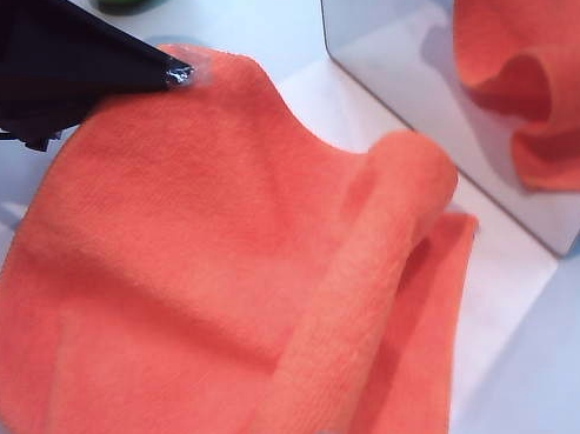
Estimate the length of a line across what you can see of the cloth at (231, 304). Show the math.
True size ≈ 21.9 cm
Edge pixels: (0, 277), (453, 330)
Size in pixels = √((453 - 0)² + (330 - 277)²) = 456 px
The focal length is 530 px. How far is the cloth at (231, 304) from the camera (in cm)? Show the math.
Distance = focal length × true size / size in pixels = 530 × 21.9 / 456 = 25.5 cm
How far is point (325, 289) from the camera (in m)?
0.208
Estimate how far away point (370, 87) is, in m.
0.319
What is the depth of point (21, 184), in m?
0.321
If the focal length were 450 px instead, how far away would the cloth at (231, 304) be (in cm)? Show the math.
Distance = focal length × true size / size in pixels = 450 × 21.9 / 456 = 21.6 cm
